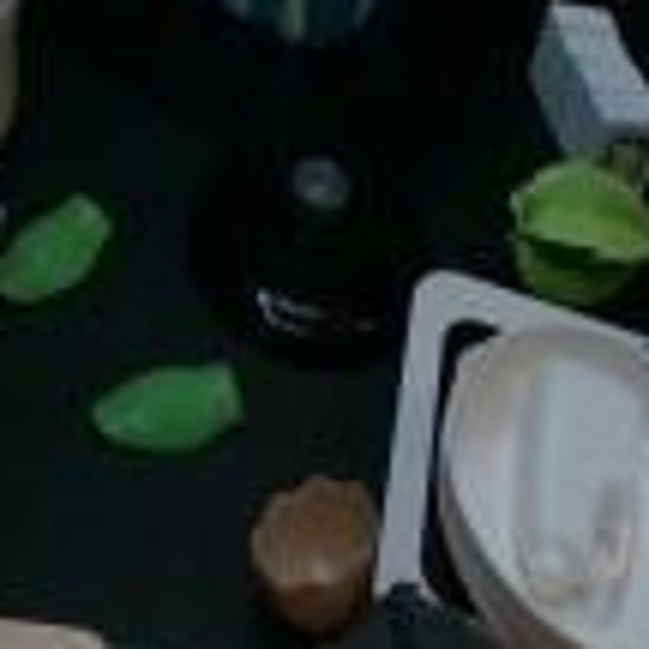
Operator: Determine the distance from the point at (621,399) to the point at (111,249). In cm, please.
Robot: 22 cm
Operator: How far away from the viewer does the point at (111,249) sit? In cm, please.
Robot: 42 cm
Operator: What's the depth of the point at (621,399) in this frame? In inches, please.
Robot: 14 in
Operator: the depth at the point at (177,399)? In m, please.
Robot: 0.37 m
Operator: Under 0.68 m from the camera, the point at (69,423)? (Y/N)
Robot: Y
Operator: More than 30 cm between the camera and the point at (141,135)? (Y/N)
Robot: Y
